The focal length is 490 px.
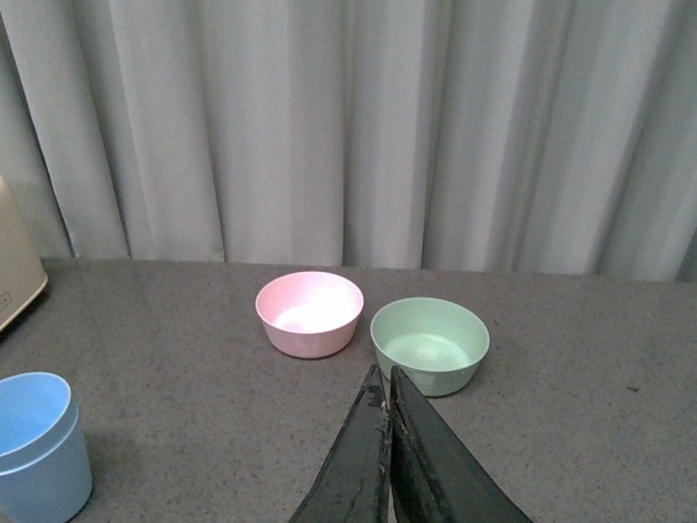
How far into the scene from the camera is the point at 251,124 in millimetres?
609

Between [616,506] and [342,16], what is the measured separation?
0.549 metres

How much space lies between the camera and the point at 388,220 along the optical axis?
2.222 ft

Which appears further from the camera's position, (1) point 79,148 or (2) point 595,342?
(1) point 79,148

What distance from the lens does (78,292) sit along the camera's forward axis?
63.5 cm

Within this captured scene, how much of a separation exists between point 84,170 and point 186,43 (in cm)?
21.6

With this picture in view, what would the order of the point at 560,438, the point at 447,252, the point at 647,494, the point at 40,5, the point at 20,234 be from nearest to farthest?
the point at 647,494 → the point at 560,438 → the point at 40,5 → the point at 20,234 → the point at 447,252

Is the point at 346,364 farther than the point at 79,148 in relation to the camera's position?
No

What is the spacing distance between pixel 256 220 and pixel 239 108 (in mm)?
154

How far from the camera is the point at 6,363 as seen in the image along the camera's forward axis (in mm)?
515

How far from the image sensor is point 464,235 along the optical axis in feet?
2.320

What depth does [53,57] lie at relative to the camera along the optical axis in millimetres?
544

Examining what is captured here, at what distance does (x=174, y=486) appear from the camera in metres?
0.388

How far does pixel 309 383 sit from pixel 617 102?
1.595 ft

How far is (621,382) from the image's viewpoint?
1.661 ft

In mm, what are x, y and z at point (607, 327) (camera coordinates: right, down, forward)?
(308, 79, 589)

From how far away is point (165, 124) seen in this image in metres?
0.588

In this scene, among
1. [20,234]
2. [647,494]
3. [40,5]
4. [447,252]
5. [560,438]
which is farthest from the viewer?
[447,252]

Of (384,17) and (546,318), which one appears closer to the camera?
(384,17)

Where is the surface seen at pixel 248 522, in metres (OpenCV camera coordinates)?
(-0.076, 0.197, 0.362)

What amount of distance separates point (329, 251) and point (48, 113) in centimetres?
39.0

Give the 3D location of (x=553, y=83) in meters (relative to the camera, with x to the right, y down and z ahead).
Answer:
(0.256, -0.223, 0.621)
